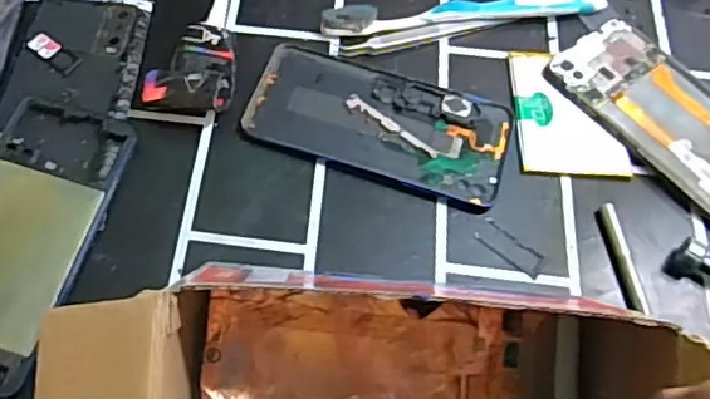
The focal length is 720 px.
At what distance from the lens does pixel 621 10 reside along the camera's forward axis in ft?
1.64

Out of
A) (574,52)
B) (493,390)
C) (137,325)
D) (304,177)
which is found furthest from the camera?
(574,52)

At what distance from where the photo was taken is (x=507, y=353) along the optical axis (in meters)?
0.33

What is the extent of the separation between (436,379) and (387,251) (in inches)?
3.72

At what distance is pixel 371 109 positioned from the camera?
0.44 metres

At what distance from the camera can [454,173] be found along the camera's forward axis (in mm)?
428

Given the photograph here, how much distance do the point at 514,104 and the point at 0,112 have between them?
1.022 feet

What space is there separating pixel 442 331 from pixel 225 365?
3.76 inches

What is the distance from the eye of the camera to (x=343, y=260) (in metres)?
0.40

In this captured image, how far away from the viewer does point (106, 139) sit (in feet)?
1.34

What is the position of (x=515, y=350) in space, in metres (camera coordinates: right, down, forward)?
(0.066, 0.063, 0.329)

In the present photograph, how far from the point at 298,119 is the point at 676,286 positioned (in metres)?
0.22

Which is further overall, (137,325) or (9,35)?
(9,35)

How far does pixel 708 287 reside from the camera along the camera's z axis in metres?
0.41

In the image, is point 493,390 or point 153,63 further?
point 153,63

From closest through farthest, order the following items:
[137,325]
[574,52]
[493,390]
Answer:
[137,325] → [493,390] → [574,52]

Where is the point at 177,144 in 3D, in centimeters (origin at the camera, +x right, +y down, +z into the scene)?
(-10.6, -3.3, 42.0)

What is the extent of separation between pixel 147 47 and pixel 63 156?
0.09m

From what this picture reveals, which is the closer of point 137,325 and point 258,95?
point 137,325

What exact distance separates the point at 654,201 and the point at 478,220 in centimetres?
10.0

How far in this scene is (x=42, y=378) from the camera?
25.9cm

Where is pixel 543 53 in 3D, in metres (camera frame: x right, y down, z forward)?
(0.117, -0.094, 0.471)

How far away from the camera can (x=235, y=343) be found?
32.1cm
